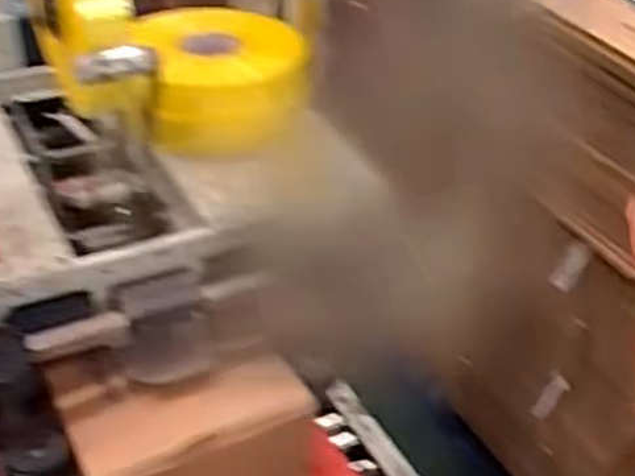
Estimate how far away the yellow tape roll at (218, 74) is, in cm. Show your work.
Opposite edges: (130, 42), (307, 43)
Real size ≈ 25.4 cm
Size in pixels = √((307 - 130)² + (43 - 42)²) = 177 px
Focal length ≈ 880 px
Distance from the camera = focal length × real size / size in pixels = 880 × 25.4 / 177 = 126.3 cm
